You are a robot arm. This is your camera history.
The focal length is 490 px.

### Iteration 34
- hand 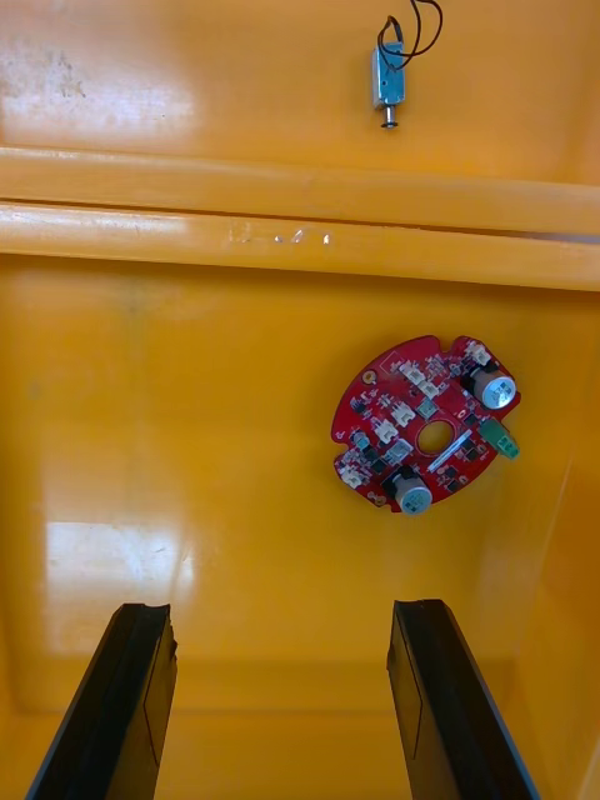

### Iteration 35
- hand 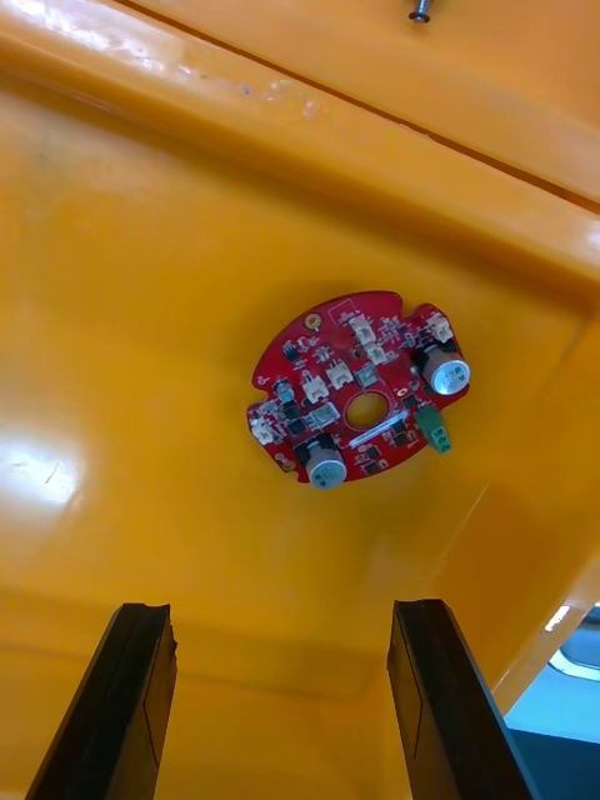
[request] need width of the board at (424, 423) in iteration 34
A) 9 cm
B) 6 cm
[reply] A
